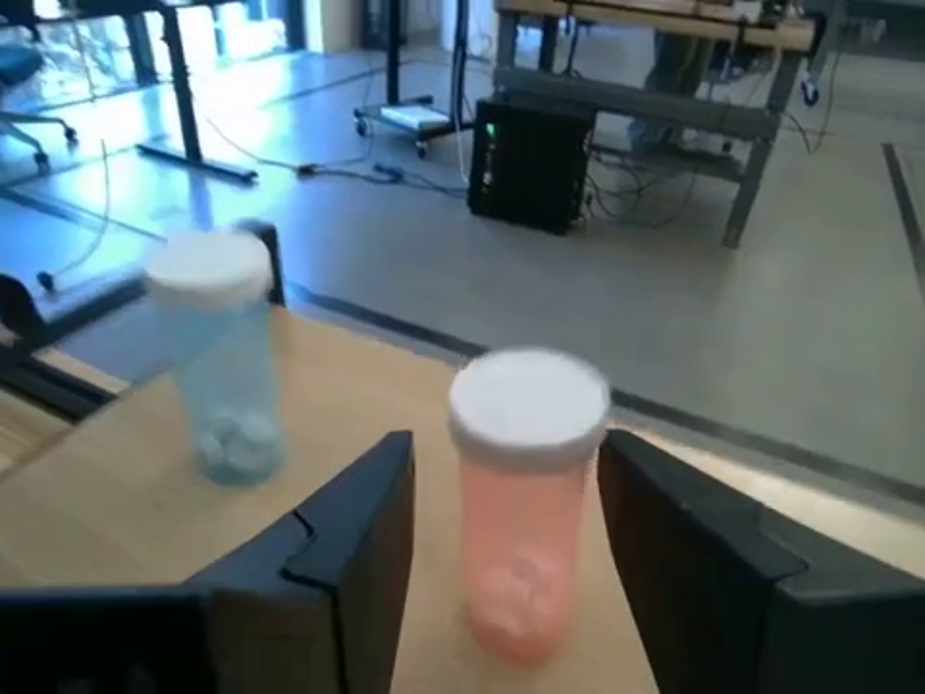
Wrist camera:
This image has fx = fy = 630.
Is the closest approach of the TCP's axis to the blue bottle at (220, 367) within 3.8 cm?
no
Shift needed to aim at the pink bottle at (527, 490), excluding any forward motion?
Translate 0.1 cm to the right and 0.1 cm down.
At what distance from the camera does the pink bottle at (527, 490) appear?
It's about 10.0 cm away.
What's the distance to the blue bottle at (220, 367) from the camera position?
14.6 cm.
